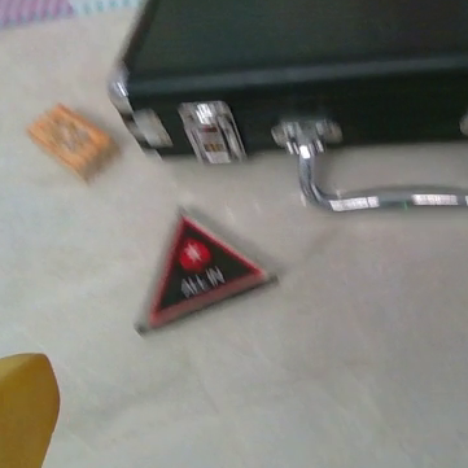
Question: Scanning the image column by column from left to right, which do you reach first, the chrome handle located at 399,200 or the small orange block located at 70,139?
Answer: The small orange block

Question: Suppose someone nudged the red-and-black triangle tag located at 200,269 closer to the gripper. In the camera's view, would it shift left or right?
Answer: Right

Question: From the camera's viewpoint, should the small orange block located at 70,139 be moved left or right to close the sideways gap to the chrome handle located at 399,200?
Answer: Right

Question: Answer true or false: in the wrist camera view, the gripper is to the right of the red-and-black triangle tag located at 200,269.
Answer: True

